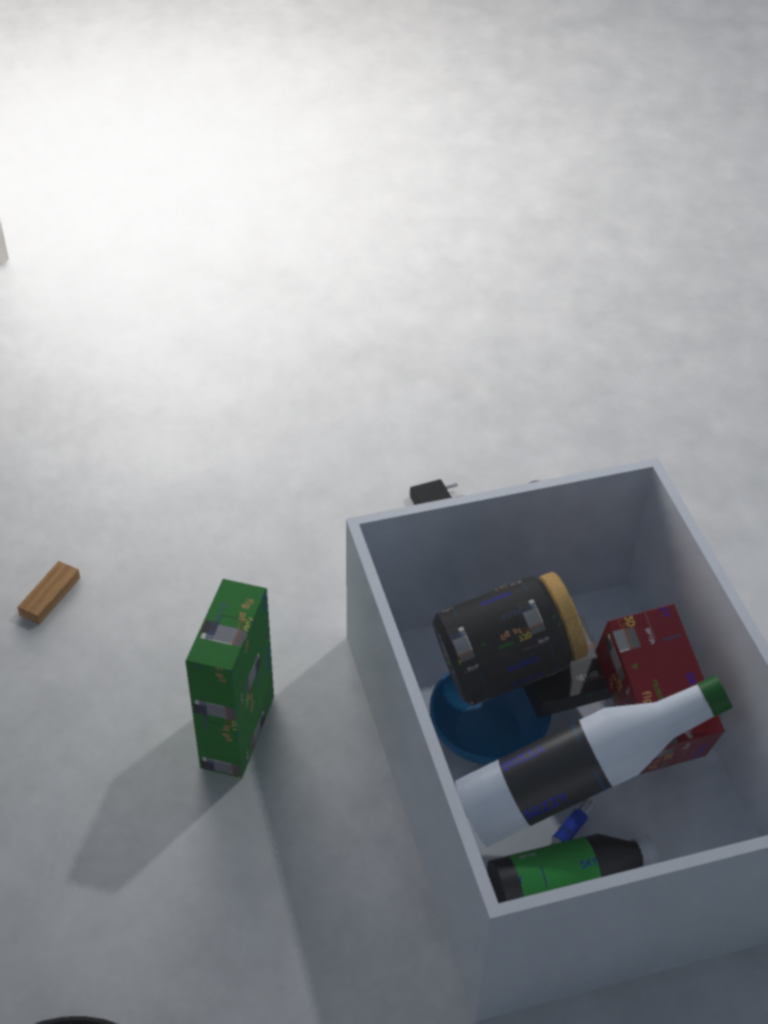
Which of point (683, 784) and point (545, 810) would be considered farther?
point (683, 784)

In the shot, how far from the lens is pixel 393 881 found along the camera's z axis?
1.224 meters

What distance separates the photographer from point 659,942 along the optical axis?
1.130 m

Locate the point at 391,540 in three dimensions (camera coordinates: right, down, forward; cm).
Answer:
(0.7, 2.6, 130.4)

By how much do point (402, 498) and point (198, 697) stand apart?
0.402 metres

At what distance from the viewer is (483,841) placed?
117.8 centimetres

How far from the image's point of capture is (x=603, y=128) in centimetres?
203.9

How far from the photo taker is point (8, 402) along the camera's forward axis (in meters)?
1.627

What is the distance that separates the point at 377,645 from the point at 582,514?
0.810ft

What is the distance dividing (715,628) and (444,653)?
0.238 m

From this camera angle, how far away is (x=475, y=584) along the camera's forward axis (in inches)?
54.51

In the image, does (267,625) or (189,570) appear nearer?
(267,625)

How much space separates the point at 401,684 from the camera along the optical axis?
1.174 m

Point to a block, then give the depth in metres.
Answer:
[48,592], 1.419 metres

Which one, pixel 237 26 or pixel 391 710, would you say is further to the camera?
pixel 237 26

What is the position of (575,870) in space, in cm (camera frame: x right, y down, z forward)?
(15.6, 29.2, 117.5)

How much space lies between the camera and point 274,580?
1453 mm

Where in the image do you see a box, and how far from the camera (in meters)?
(231, 677), 1.182 meters

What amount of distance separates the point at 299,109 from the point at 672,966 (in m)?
1.345
